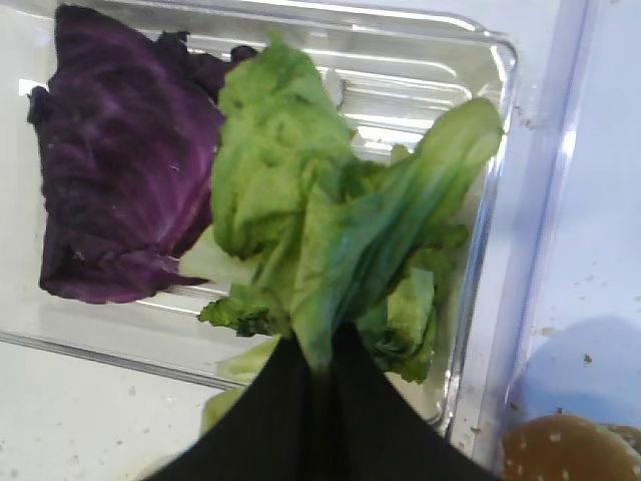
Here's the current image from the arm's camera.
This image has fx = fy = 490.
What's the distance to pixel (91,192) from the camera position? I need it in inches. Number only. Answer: 7.6
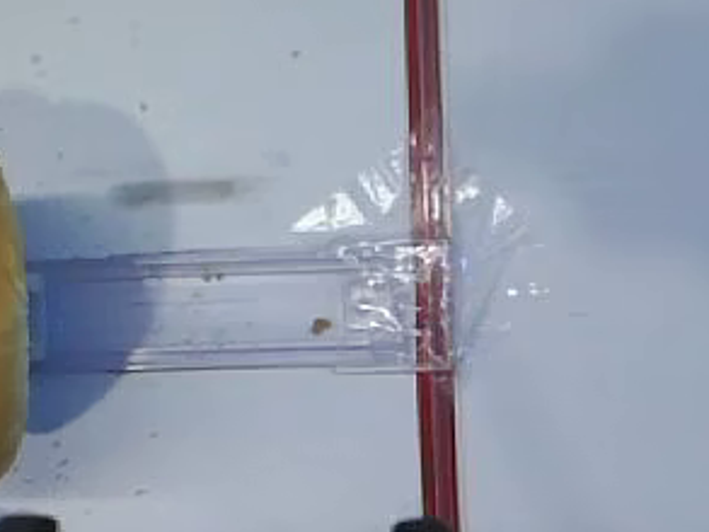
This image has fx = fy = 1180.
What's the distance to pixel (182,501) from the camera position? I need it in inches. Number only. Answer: 13.7
